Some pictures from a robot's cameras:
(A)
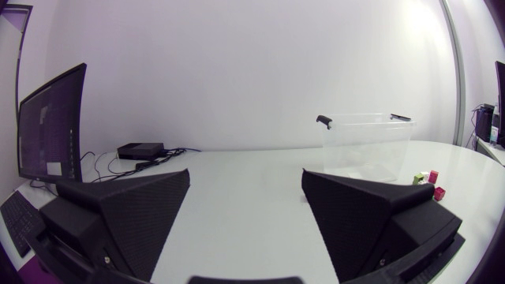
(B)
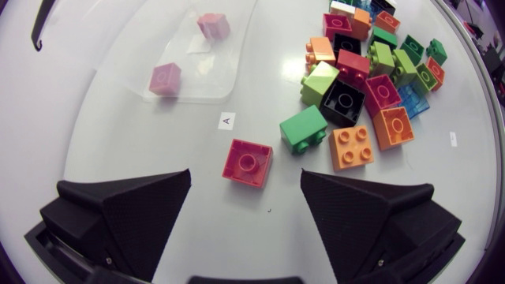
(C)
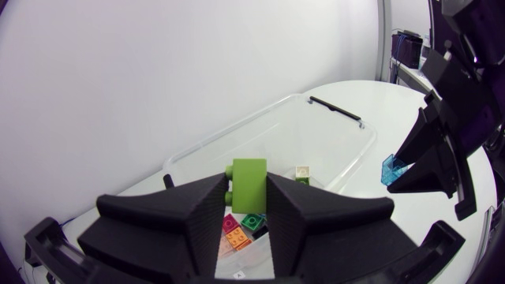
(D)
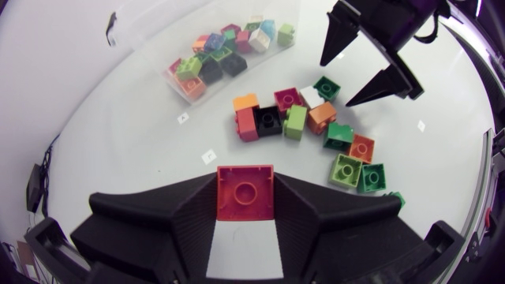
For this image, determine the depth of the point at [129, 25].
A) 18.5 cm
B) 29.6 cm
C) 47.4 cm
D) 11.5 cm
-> D) 11.5 cm
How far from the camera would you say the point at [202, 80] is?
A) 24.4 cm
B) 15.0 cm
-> A) 24.4 cm
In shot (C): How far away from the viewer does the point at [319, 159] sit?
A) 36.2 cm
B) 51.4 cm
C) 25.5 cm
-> A) 36.2 cm
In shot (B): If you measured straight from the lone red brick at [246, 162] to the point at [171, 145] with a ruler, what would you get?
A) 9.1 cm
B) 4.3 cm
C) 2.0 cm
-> A) 9.1 cm
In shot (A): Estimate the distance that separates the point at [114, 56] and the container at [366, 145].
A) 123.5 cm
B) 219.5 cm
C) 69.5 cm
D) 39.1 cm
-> A) 123.5 cm
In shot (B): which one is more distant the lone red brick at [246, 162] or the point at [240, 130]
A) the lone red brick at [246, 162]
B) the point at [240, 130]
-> B) the point at [240, 130]
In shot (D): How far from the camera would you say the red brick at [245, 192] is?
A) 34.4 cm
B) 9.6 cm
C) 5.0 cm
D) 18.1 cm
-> B) 9.6 cm
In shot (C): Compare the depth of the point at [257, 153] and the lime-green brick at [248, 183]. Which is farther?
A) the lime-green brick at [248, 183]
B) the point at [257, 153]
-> B) the point at [257, 153]
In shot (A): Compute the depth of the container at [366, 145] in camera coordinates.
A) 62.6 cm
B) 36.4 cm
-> B) 36.4 cm
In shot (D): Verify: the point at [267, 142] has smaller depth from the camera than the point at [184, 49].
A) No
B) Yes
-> A) No
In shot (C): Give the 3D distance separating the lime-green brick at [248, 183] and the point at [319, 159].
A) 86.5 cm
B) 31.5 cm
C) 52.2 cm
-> B) 31.5 cm
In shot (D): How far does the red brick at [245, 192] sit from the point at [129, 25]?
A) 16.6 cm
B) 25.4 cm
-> A) 16.6 cm
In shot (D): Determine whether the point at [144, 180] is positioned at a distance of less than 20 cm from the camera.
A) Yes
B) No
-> B) No
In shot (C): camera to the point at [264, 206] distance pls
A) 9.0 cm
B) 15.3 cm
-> A) 9.0 cm
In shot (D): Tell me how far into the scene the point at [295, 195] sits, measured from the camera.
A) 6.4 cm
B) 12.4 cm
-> A) 6.4 cm
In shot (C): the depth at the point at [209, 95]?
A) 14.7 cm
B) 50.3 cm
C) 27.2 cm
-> B) 50.3 cm
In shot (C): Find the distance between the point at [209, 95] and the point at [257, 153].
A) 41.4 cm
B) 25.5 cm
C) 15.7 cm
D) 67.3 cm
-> B) 25.5 cm
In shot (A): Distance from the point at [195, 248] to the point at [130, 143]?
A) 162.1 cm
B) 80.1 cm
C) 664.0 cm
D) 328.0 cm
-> B) 80.1 cm
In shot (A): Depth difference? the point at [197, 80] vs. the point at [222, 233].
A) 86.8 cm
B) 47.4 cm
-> B) 47.4 cm
